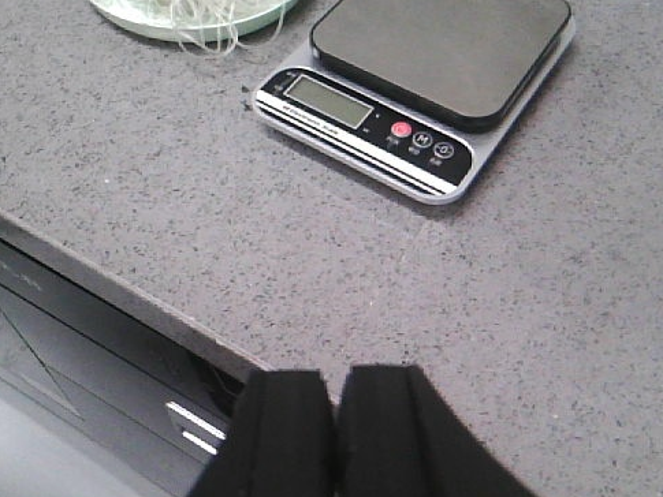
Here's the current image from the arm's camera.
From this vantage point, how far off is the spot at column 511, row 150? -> 429 mm.
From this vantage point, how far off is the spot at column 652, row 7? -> 518 mm.
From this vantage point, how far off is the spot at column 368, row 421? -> 94 mm.
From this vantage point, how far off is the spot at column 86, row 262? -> 373 mm.
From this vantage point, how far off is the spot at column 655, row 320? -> 365 mm.
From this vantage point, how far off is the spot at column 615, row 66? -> 478 mm.
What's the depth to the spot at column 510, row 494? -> 76 mm.
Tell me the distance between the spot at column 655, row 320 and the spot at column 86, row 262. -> 310 mm.
